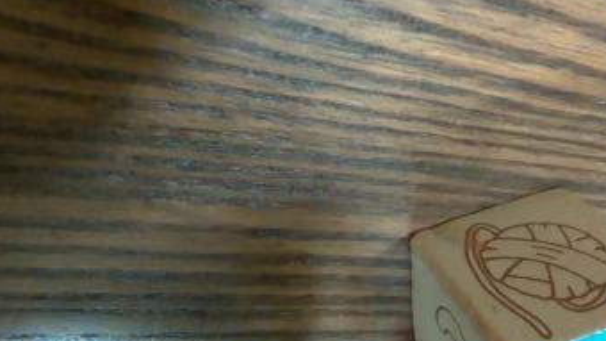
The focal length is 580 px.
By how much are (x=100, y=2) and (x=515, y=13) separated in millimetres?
53

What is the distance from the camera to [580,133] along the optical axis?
93mm

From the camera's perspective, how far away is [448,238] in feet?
0.292

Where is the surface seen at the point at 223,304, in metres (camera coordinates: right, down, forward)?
(-0.012, 0.021, 0.088)

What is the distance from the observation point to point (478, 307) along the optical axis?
0.248 ft

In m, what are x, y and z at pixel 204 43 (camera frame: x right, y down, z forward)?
(-0.011, -0.015, 0.070)

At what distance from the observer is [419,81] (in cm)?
8.0

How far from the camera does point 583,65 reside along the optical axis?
87 millimetres

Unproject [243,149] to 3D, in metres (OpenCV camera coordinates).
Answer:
(-0.008, -0.003, 0.078)

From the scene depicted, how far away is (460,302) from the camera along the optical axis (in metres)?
0.078

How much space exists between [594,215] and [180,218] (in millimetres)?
63

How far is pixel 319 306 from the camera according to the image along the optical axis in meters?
0.094

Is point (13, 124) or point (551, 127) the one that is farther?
point (551, 127)

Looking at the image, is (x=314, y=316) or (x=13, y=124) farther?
(x=314, y=316)

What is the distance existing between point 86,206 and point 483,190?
59mm

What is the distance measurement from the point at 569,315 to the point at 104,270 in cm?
6.2

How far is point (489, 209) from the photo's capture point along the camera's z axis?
94mm

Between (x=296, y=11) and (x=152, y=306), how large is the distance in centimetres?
4.6

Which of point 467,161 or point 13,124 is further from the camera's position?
point 467,161

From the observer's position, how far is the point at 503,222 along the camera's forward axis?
90 mm
